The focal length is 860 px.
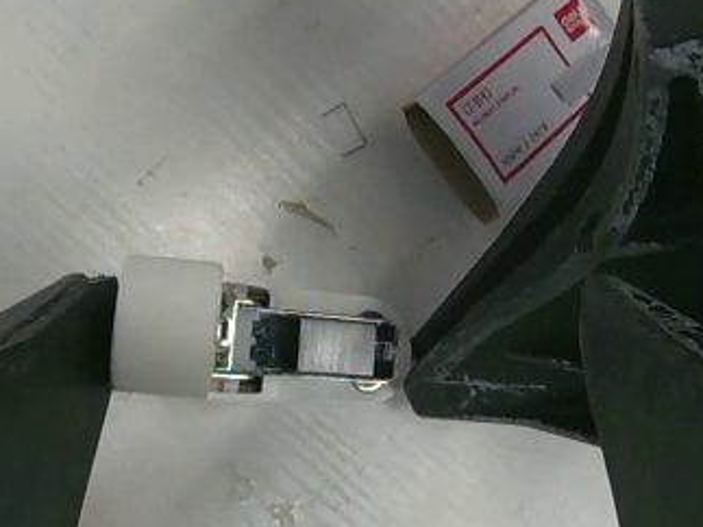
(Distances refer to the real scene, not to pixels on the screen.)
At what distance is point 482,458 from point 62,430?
0.132m

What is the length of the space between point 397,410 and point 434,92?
0.270 feet

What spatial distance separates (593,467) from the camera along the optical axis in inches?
9.55

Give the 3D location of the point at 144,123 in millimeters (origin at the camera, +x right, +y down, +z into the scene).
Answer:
(-50, -34, 205)

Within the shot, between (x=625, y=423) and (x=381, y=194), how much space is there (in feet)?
0.368

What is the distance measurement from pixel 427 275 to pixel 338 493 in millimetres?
60

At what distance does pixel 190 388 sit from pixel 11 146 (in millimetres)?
93

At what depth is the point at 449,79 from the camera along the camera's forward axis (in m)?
0.222

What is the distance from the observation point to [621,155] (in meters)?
0.153

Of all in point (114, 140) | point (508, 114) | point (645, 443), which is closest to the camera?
point (645, 443)

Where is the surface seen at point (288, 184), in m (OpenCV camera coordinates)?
(-0.016, -0.020, 0.217)

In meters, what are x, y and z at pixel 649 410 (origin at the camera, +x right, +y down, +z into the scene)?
(0.040, 0.020, 0.118)

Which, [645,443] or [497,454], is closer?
[645,443]

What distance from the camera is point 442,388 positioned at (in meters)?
0.200

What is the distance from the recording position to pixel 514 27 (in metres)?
0.233

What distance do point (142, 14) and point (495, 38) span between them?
9.4 centimetres

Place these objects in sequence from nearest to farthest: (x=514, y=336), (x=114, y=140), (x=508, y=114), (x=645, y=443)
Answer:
(x=645, y=443)
(x=514, y=336)
(x=114, y=140)
(x=508, y=114)

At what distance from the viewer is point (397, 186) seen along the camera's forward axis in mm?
228

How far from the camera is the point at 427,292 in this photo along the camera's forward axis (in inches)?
8.99

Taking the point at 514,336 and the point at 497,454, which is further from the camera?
the point at 497,454

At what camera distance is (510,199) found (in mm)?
224

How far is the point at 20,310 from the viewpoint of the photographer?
4.91 inches

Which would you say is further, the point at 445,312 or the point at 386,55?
the point at 386,55
